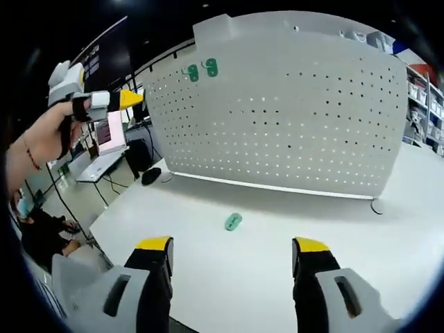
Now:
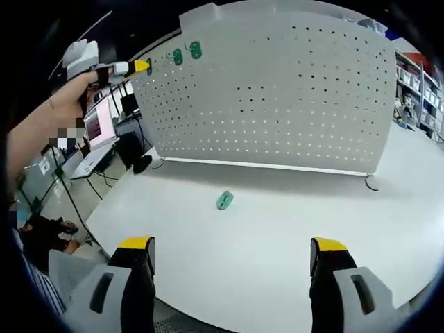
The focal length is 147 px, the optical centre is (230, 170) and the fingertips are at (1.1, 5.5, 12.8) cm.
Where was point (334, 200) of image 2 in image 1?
[338, 223]
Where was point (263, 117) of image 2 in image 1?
[275, 141]
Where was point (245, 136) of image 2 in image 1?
[257, 158]
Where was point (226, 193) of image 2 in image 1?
[235, 215]
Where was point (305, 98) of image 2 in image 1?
[316, 124]
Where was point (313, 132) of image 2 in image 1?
[323, 157]
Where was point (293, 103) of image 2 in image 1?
[304, 127]
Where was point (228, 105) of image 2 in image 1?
[241, 127]
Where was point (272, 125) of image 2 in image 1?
[285, 149]
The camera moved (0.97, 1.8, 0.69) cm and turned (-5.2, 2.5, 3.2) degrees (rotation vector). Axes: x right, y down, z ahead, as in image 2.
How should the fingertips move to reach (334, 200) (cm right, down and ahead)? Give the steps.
Same point in image 1: (338, 223)
Lens distortion: too large to triangulate
Depth by eye ≈ 25.6 cm
Right of the camera ≈ 22.2 cm
Down from the camera ≈ 6.4 cm
From the fingertips = (right, down, depth) − fingertips = (22.2, 6.4, 25.6) − (1.1, 5.5, 12.8) = (21.1, 0.9, 12.8) cm
Between the fingers? no
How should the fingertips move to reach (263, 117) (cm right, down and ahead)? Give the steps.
Same point in image 1: (275, 141)
Lens distortion: small
Without the rotation = (275, 141) rotated by (5.2, -2.5, -3.2) degrees = (267, 125)
Parallax in y = 125 − 117 = 8 px, too small to triangulate
Depth by eye ≈ 29.8 cm
Right of the camera ≈ 7.0 cm
Down from the camera ≈ -11.5 cm
From the fingertips = (right, down, depth) − fingertips = (7.0, -11.5, 29.8) − (1.1, 5.5, 12.8) = (5.9, -17.0, 17.0) cm
Between the fingers? no
